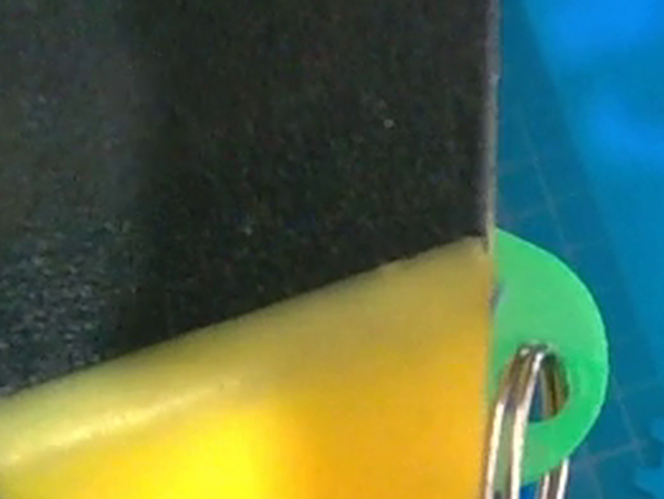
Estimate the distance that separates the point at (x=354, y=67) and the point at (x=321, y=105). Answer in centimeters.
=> 0.3 centimeters
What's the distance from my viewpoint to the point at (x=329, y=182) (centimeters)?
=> 6.2 centimeters
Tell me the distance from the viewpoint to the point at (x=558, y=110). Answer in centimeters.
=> 74.9 centimeters
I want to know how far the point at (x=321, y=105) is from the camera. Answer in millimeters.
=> 63 millimeters
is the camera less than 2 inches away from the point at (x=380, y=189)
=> no
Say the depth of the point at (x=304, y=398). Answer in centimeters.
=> 6.0 centimeters
